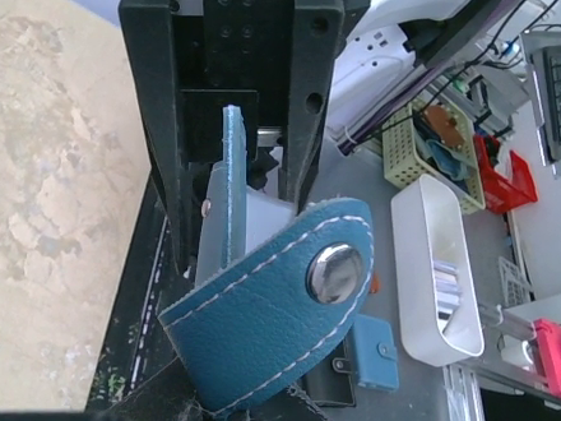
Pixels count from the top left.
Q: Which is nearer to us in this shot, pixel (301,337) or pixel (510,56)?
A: pixel (301,337)
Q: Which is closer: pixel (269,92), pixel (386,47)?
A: pixel (269,92)
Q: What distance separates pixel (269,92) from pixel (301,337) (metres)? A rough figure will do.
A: 0.19
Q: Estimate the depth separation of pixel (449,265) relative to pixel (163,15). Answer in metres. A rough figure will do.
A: 0.65
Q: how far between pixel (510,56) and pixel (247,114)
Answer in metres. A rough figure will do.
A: 0.74
